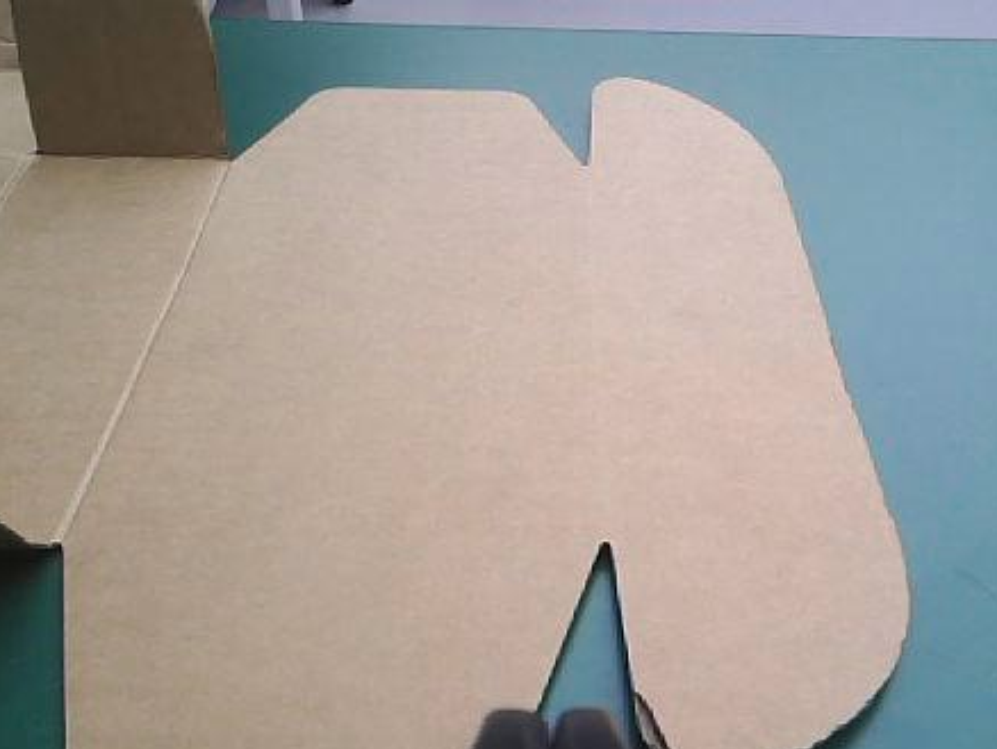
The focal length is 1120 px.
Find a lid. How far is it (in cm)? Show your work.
Position in the image: (495, 388)
Endpoints: (106, 457), (859, 427)
Span in pixels = √((859 − 106)² + (457 − 427)²) = 754 px
True span ≈ 27.7 cm
Distance = focal length × true span ÷ span in pixels = 1120 × 27.7 ÷ 754 = 41.1 cm
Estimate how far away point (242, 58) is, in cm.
66.0
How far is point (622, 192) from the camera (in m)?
0.561
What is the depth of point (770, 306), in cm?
49.1
